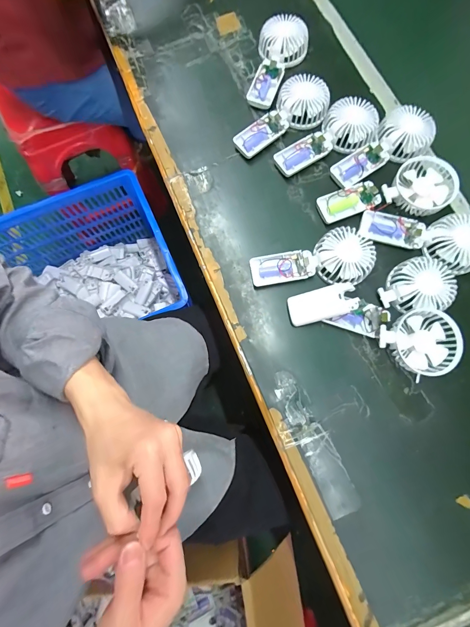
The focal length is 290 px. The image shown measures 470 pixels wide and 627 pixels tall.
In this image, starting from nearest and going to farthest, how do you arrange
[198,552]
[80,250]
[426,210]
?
[426,210]
[198,552]
[80,250]

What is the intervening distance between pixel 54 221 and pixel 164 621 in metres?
0.97

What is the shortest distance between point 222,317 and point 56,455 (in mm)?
261

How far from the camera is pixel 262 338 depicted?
437 millimetres

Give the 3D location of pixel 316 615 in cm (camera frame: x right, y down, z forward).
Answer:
(24.3, 89.7, 86.5)

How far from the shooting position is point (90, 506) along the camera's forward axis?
356mm

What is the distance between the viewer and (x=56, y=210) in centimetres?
85.8

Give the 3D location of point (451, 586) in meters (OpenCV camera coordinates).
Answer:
(0.267, 0.336, 0.359)

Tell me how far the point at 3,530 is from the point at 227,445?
1.103 feet

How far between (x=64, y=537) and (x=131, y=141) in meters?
0.95

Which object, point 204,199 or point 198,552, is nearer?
point 204,199

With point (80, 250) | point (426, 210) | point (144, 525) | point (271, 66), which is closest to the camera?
point (144, 525)

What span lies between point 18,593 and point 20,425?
5.54 inches

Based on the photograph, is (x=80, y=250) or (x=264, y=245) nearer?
(x=264, y=245)

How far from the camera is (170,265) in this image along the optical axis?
79.1 cm

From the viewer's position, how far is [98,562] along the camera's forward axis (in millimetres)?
244

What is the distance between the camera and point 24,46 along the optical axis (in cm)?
60.5

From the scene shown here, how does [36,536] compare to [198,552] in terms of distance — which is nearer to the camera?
[36,536]

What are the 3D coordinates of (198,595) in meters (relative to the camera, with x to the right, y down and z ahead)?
(-0.097, 0.748, 0.773)

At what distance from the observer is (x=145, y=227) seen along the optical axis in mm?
1093

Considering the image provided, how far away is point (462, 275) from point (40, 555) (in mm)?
622

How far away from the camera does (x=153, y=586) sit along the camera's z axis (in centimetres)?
25.0

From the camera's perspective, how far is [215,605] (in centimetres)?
77.8
